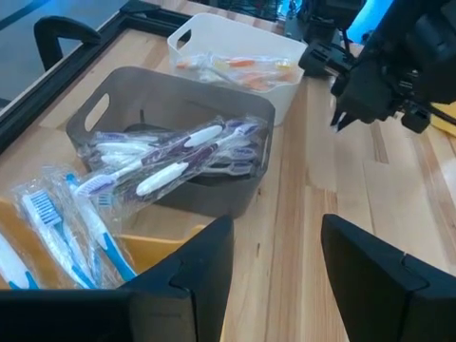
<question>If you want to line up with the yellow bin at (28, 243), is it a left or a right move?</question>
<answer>left</answer>
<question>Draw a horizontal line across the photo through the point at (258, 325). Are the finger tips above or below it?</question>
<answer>above</answer>
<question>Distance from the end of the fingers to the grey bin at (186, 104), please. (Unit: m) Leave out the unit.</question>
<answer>0.316</answer>
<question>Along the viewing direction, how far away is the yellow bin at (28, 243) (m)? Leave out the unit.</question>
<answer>0.225</answer>
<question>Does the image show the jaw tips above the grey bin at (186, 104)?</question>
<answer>no</answer>
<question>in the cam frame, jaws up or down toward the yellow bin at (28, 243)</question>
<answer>down</answer>
